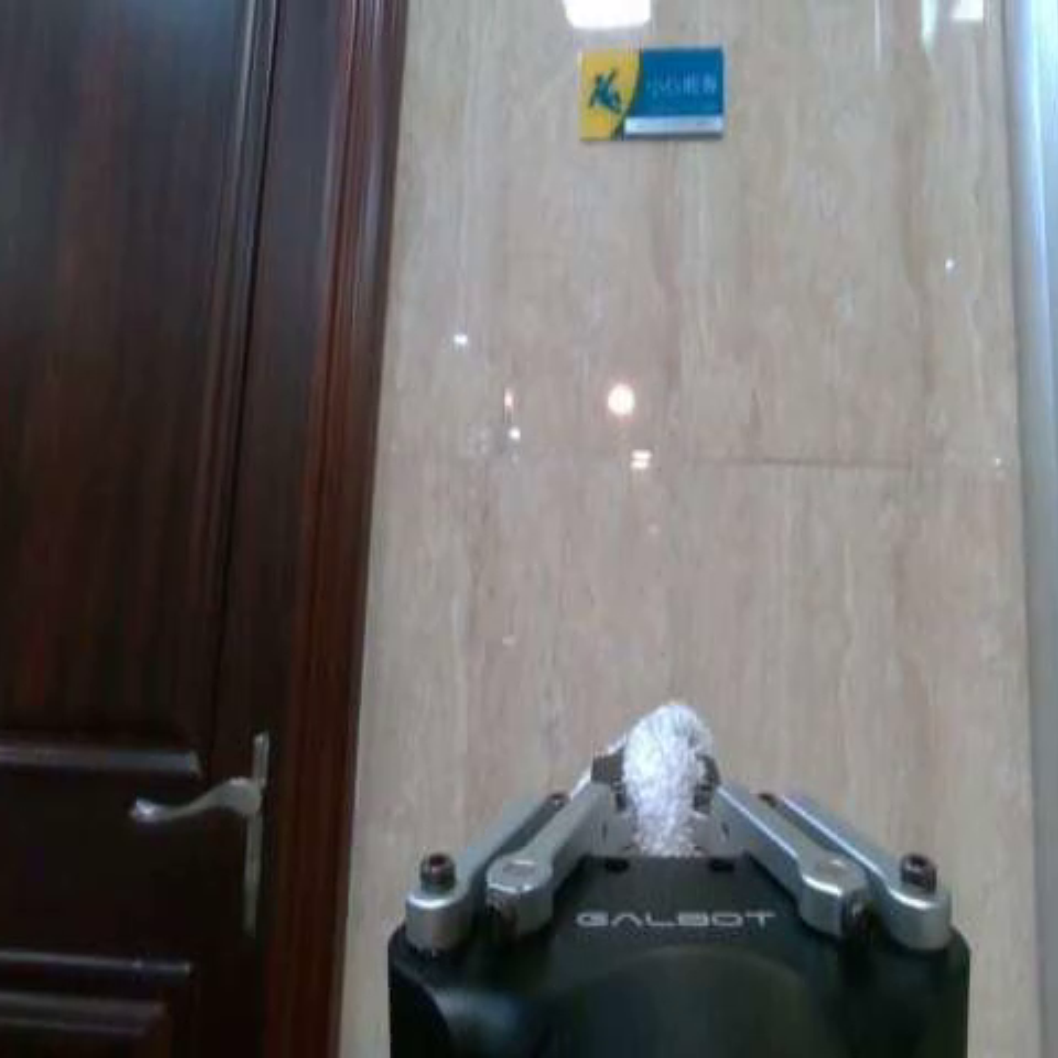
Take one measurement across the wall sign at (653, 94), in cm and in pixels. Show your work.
True span ≈ 12.2 cm
Opposite edges: (580, 94), (724, 94)
Span in the image = 724 - 580 = 144 px
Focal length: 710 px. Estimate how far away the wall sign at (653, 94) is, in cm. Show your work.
Distance = focal length * true span / span in the image = 710 * 12.2 / 144 = 60.2 cm
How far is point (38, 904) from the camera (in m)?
0.652
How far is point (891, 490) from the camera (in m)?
0.553
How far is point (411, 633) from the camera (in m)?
0.560
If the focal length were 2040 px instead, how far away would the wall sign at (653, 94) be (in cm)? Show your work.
Distance = focal length * true span / span in the image = 2040 * 12.2 / 144 = 172.8 cm
